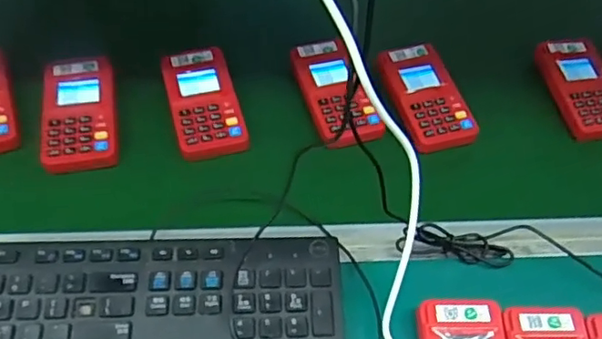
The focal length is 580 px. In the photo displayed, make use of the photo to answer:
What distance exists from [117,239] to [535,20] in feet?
1.948

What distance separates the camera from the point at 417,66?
584 millimetres

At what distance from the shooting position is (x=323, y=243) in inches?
17.72

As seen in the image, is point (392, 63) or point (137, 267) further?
point (392, 63)

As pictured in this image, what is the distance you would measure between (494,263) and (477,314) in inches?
2.54

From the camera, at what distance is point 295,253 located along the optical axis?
441mm

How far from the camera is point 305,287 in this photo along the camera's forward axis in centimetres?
42.6

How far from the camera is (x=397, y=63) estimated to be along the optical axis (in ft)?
1.901

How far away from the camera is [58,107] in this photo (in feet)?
1.749

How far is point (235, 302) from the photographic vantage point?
41.8 cm

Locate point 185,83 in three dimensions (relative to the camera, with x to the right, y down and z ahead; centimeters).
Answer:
(-10.9, -8.1, 55.9)

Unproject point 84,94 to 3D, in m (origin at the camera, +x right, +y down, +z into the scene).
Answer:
(-0.199, -0.068, 0.547)

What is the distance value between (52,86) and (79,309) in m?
0.233

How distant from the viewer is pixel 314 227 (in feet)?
1.594

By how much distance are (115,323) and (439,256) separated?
0.254m

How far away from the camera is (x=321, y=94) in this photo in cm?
55.9

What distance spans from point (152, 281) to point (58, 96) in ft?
0.730

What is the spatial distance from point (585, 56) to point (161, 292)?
47.8 cm

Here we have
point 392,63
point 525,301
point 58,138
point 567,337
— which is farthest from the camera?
point 392,63

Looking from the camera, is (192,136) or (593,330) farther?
(192,136)

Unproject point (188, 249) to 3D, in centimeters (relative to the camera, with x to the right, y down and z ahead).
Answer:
(-8.5, 6.1, 44.2)

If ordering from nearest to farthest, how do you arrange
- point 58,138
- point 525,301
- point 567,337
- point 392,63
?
1. point 567,337
2. point 525,301
3. point 58,138
4. point 392,63

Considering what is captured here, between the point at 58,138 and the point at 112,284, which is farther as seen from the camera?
the point at 58,138
